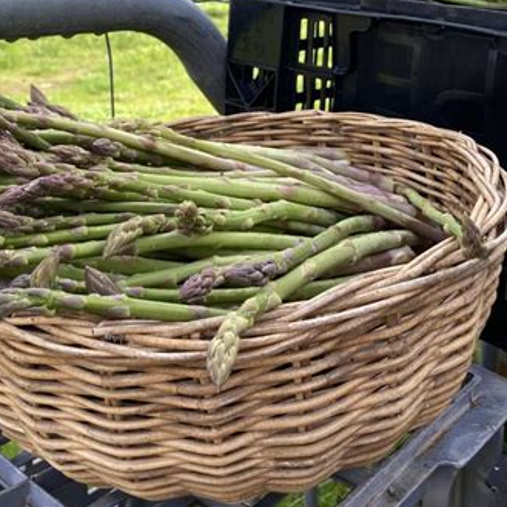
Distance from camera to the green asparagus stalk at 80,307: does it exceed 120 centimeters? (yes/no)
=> no
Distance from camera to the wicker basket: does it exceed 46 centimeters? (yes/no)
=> yes
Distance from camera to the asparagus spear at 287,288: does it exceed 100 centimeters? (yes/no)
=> no
